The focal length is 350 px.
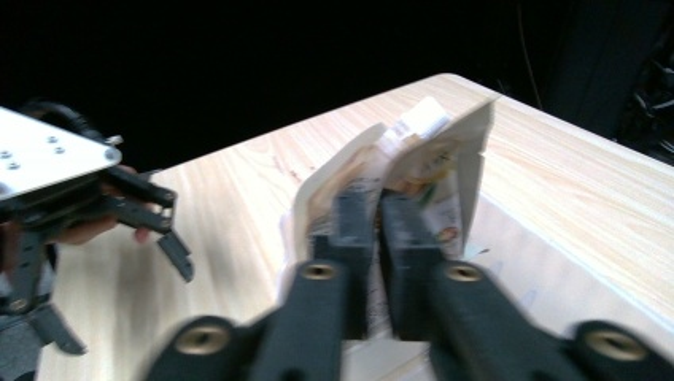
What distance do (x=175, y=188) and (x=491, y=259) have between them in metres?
0.369

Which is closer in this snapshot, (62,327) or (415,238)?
(415,238)

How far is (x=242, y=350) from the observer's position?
58mm

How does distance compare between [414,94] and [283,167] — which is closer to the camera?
[283,167]

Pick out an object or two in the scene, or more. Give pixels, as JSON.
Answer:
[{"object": "pouch", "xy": [433, 170]}]

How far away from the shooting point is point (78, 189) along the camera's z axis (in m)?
0.235

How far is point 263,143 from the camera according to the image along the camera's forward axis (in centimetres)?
48.8

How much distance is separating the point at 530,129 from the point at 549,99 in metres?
0.994

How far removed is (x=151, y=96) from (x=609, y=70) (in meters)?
1.339

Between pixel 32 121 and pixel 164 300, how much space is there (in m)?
0.175

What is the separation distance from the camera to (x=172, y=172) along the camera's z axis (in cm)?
46.4

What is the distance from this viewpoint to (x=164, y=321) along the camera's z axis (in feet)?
0.943

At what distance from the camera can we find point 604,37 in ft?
3.403

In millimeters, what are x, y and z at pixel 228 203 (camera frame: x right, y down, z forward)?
(-124, 16, 396)

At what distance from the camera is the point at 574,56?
1121mm

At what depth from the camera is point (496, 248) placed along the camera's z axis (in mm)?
229

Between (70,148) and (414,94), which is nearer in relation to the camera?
(70,148)

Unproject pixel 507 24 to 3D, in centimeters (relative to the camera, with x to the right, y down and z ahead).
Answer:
(61.7, -59.9, 123.6)
